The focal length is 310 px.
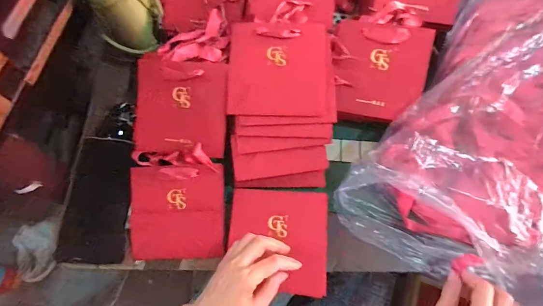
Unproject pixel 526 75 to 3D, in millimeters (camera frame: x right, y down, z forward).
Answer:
(328, -99, 401)

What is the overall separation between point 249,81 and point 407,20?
26.3cm

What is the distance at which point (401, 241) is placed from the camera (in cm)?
45.0

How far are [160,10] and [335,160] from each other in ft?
1.276

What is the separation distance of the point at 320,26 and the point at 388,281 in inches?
17.13

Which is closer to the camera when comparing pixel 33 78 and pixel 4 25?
pixel 4 25

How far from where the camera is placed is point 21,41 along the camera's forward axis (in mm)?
404

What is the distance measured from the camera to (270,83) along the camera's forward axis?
45.8cm

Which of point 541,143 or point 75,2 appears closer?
point 541,143

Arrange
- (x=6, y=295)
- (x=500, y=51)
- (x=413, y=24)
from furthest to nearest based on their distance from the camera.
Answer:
(x=6, y=295), (x=413, y=24), (x=500, y=51)

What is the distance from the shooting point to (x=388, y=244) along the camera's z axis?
45.2 cm

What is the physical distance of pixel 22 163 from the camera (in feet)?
2.830

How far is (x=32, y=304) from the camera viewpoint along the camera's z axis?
3.463 feet

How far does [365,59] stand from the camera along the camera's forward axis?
481 mm

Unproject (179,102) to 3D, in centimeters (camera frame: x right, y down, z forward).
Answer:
(-13.9, -7.6, 47.2)

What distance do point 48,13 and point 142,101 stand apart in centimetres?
17.0

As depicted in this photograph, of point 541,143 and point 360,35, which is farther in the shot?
point 360,35

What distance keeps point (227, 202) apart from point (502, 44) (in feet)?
1.466

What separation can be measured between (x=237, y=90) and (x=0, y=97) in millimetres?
295

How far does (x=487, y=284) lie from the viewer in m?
0.365

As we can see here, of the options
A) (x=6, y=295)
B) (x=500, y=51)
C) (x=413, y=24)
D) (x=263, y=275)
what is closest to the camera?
(x=263, y=275)

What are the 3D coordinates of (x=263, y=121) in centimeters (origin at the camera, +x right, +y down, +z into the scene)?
(-1.2, -4.6, 45.7)

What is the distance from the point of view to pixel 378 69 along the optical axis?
48.0 centimetres
